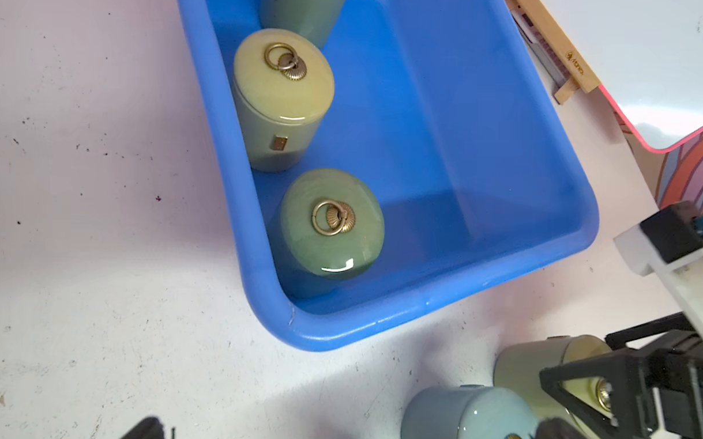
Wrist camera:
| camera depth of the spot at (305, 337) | 207 mm. |
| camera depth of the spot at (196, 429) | 279 mm. |
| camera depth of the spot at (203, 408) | 285 mm. |
